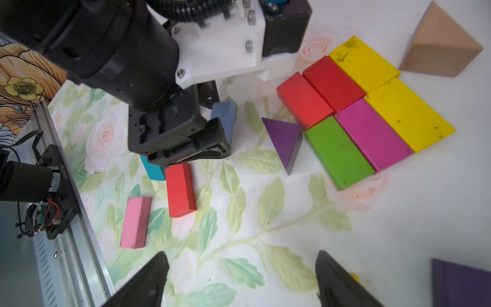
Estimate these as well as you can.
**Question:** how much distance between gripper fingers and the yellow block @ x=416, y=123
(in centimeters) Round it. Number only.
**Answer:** 17

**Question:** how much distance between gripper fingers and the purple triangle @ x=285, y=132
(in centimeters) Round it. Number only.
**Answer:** 11

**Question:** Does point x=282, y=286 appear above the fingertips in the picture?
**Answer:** no

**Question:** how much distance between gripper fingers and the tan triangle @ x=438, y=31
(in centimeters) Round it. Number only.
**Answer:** 22

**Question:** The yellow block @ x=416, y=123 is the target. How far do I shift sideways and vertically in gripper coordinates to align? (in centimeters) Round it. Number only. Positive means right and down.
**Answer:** 14, -5

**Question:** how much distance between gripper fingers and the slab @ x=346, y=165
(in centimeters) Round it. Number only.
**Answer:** 12

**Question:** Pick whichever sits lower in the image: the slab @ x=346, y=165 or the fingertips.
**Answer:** the fingertips

